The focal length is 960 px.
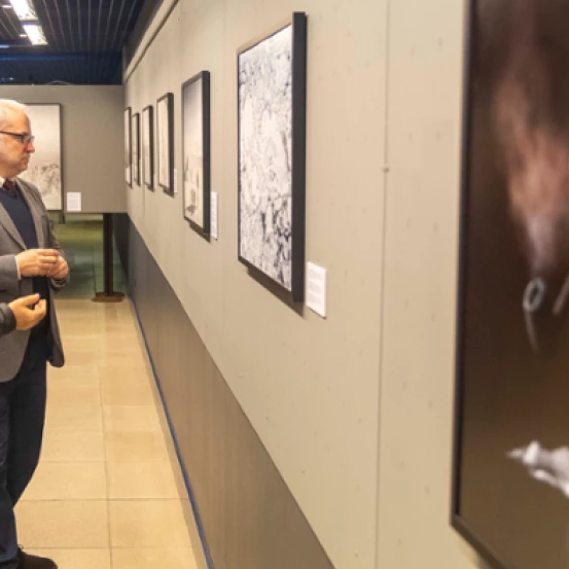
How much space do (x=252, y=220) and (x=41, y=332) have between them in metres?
1.61

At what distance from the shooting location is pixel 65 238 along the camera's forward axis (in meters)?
22.3

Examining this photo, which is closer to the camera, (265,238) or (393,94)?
(393,94)

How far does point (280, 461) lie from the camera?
2581 mm

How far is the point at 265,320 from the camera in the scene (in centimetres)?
274

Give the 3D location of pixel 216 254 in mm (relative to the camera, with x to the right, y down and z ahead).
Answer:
(-271, -119, 3805)

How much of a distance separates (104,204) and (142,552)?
7.91 meters

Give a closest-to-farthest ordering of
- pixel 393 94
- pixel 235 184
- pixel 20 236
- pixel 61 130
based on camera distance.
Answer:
pixel 393 94 < pixel 235 184 < pixel 20 236 < pixel 61 130

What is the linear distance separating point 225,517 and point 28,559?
1231 millimetres

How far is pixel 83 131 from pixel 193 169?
26.1ft

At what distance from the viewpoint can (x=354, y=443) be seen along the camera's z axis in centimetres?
185

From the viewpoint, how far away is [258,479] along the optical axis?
2.97m

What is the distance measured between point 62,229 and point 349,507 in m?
23.8

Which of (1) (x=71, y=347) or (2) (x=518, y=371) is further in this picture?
(1) (x=71, y=347)

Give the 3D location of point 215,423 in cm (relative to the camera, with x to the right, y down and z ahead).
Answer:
(-29, 59, 404)

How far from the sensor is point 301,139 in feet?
7.21

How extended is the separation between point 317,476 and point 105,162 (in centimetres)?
1029

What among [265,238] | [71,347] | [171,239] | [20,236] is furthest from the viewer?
[71,347]

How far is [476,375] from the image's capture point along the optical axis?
116cm

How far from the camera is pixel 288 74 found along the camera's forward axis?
2257 millimetres

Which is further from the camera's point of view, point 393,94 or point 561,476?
point 393,94

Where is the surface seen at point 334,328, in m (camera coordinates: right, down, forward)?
(0.10, 0.09, 1.99)

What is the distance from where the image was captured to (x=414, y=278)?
4.81 feet
